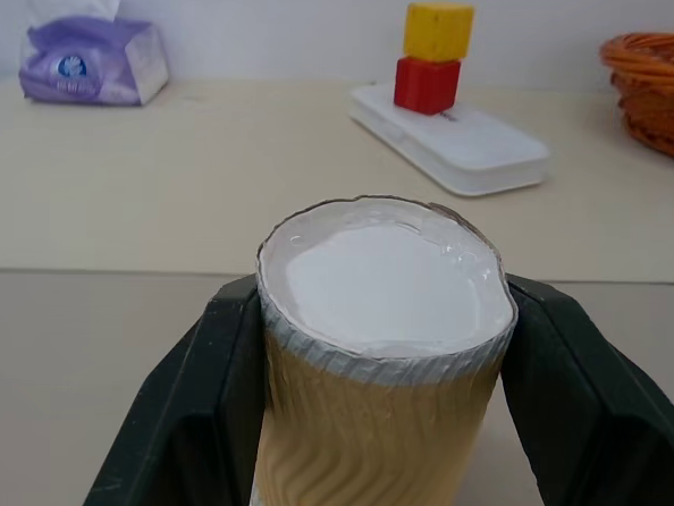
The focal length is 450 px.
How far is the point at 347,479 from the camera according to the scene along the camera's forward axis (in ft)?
0.271

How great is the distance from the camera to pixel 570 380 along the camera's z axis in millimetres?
65

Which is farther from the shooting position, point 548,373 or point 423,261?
point 423,261

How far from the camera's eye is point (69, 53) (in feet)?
1.458

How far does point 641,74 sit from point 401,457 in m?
0.422

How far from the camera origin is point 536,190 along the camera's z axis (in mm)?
334

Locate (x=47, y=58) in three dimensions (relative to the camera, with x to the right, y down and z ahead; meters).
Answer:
(-0.288, -0.194, 0.444)

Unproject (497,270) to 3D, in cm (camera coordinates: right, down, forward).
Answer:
(3.2, 0.4, 8.9)

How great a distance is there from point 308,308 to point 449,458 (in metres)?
0.041

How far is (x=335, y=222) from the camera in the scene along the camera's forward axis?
0.341ft

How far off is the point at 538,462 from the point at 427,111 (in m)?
0.344

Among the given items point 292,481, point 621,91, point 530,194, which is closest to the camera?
point 292,481

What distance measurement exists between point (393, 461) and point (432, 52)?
35.6 centimetres

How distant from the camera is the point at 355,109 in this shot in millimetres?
437

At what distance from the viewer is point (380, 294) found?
8.4cm

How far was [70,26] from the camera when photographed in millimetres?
454

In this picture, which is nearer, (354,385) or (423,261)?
(354,385)

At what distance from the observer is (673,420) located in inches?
2.38

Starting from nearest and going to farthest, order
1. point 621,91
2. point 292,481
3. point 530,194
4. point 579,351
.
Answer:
point 579,351
point 292,481
point 530,194
point 621,91

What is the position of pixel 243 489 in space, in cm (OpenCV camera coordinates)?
(-1.4, 3.5, 6.6)

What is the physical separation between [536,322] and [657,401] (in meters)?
0.021

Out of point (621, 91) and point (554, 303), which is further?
point (621, 91)

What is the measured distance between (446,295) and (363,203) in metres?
0.034
